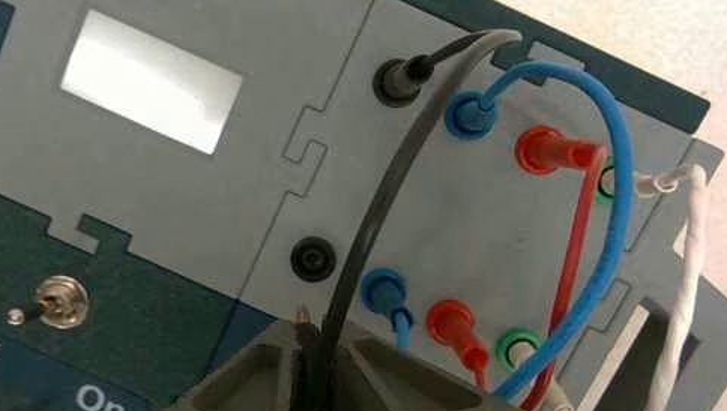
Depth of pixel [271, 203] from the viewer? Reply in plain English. Pixel [271, 203] lies at roughly 19.1 centimetres from the camera.
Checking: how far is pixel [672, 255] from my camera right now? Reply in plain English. The distance between the lens and pixel [672, 255] is 20.4 centimetres.
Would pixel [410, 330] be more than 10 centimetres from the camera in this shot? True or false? True
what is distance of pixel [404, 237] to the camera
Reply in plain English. Pixel [404, 237] lies at roughly 19.6 centimetres from the camera.
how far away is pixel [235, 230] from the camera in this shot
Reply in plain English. Seen from the camera, pixel [235, 230] lies at a depth of 19.1 centimetres.
